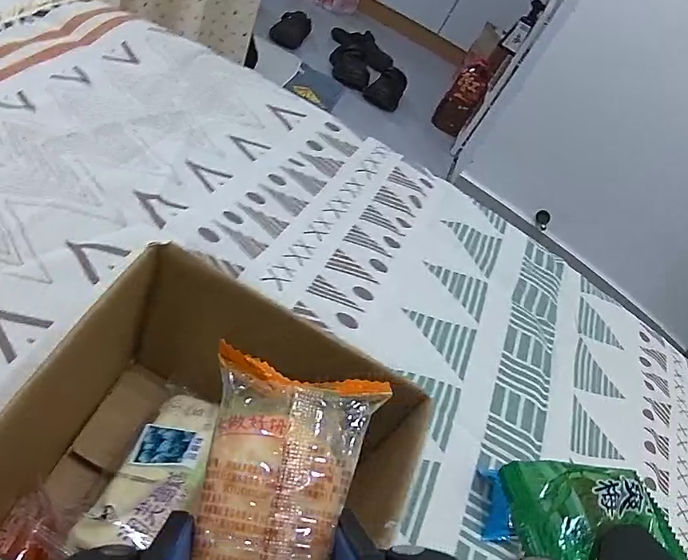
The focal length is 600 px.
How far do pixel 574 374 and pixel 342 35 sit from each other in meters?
1.84

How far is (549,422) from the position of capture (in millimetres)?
471

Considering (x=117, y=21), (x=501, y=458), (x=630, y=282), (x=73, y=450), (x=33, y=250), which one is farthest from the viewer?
(x=630, y=282)

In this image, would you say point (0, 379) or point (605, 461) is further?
point (605, 461)

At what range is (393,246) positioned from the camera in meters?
0.55

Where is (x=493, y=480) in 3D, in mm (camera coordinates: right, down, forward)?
(106, 134, 386)

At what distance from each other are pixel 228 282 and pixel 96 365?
0.242 feet

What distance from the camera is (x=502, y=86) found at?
165.6 cm

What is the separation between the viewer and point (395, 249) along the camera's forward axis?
542mm

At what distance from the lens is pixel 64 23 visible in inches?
23.44

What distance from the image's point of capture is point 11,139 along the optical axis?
0.43 m

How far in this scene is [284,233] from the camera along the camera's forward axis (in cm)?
49.5

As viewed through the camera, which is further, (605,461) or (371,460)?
(605,461)

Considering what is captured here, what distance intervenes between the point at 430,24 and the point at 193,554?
108.26 inches

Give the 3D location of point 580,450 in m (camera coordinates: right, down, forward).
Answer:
(0.206, 0.137, 0.465)

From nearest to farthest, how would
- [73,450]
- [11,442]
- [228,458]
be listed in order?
[228,458] < [11,442] < [73,450]

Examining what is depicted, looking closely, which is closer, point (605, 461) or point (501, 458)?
point (501, 458)

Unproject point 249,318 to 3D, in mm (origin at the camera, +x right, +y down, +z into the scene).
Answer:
(-44, 18, 278)

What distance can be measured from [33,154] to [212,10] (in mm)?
532

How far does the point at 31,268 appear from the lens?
13.56 inches

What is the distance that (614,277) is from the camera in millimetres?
1631

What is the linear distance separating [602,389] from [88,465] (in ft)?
1.56

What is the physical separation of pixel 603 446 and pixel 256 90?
1.683 feet
